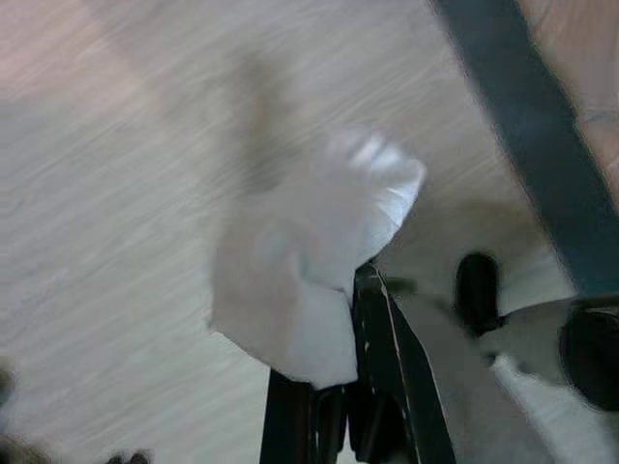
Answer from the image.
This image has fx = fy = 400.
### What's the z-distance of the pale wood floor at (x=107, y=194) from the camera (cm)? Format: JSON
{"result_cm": 63.7}

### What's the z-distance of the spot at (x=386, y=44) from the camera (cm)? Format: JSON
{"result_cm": 61.3}

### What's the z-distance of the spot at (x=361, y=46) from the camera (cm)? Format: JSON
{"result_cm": 61.4}

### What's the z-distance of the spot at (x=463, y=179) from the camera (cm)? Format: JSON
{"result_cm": 63.8}

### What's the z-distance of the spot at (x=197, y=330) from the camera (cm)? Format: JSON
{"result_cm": 66.4}

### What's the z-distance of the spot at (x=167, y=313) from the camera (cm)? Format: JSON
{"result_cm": 66.0}

